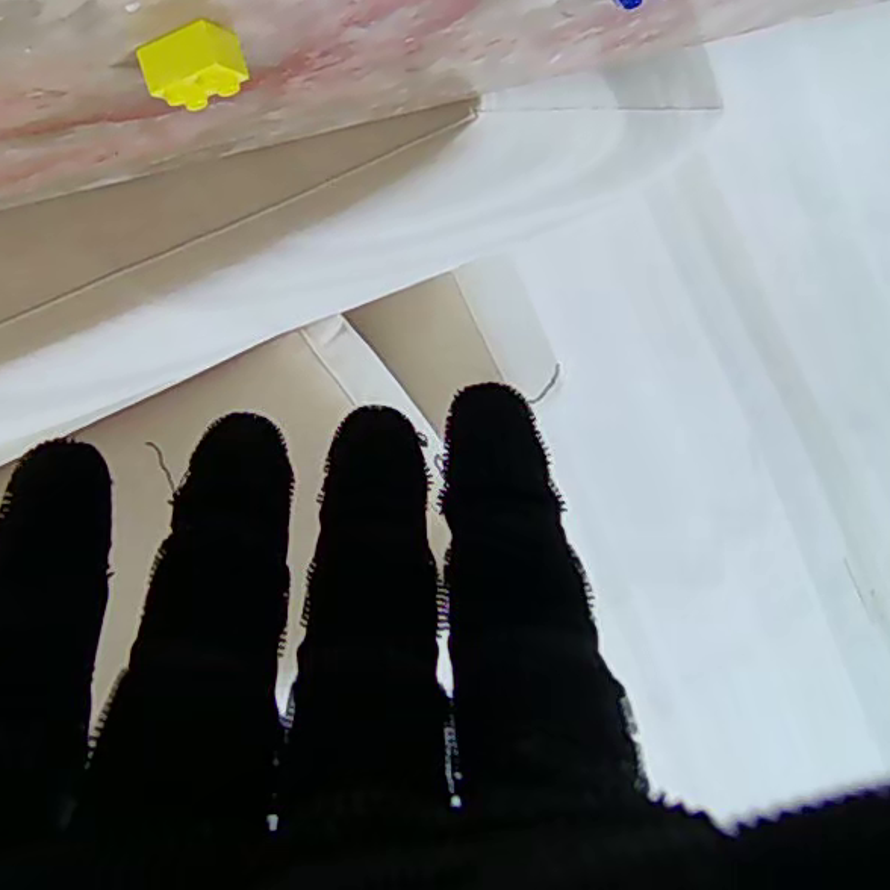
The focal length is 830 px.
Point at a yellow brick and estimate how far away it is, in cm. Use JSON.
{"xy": [194, 59], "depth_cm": 32.9}
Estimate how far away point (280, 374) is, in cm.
55.9
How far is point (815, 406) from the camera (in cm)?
70.5
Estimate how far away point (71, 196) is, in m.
0.515
